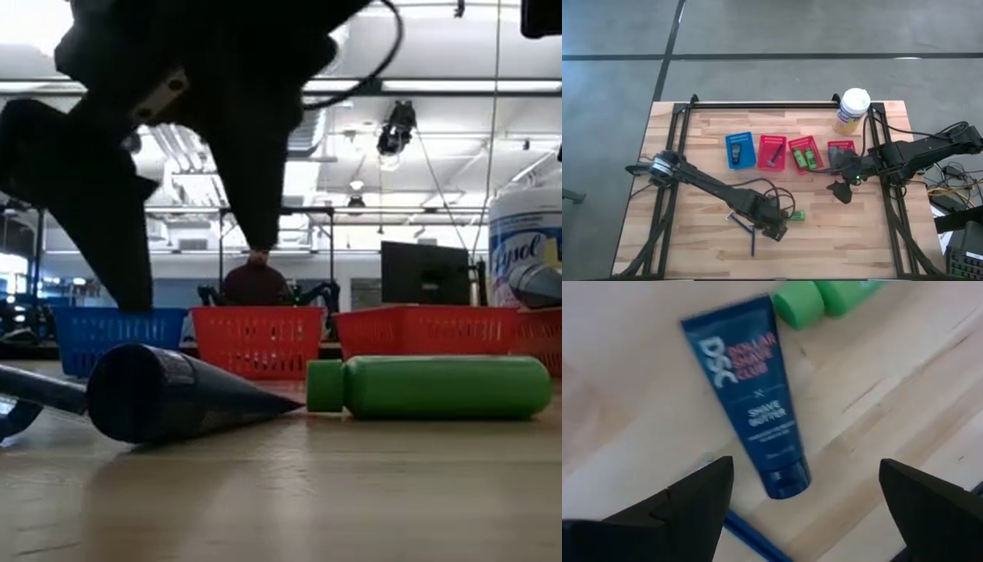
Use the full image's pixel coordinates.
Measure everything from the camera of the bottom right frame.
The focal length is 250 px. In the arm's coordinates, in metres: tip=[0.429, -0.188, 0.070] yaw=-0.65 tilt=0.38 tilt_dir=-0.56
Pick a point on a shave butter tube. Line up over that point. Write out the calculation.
Shave butter tube: pixel (751, 394)
Where the gripper would land: (789, 448)
Error right in the picture ≈ -0.016 m
Error up in the picture ≈ 0.027 m
Picture right, in the arm's axes = (cos(yaw), sin(yaw)) = (cos(-0.65), sin(-0.65)) = (0.796, -0.605)
Picture up, in the arm's axes = (-sin(yaw), cos(yaw)) = (0.605, 0.796)
Move = error right · picture right + error up · picture up = -0.016 · (0.796, -0.605) + 0.027 · (0.605, 0.796) = (0.004, 0.031) m
New position = tip + move = (0.429, -0.188) + (0.004, 0.031) = (0.433, -0.157) m
Distance to move = √(0.004² + 0.031²) = 0.031 m
Already lined up (within 0.02 m)? 0.031 ≥ 0.02, so no
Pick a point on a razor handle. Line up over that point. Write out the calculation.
Razor handle: pixel (751, 535)
Where the gripper would land: (789, 448)
Error right in the picture ≈ -0.017 m
Error up in the picture ≈ -0.069 m
Picture right, in the arm's axes = (cos(yaw), sin(yaw)) = (cos(-0.65), sin(-0.65)) = (0.796, -0.605)
Picture up, in the arm's axes = (-sin(yaw), cos(yaw)) = (0.605, 0.796)
Move = error right · picture right + error up · picture up = -0.017 · (0.796, -0.605) + (-0.069) · (0.605, 0.796) = (-0.055, -0.045) m
New position = tip + move = (0.429, -0.188) + (-0.055, -0.045) = (0.374, -0.233) m
Distance to move = √((-0.055)² + (-0.045)²) = 0.071 m
Already lined up (within 0.02 m)? 0.071 ≥ 0.02, so no
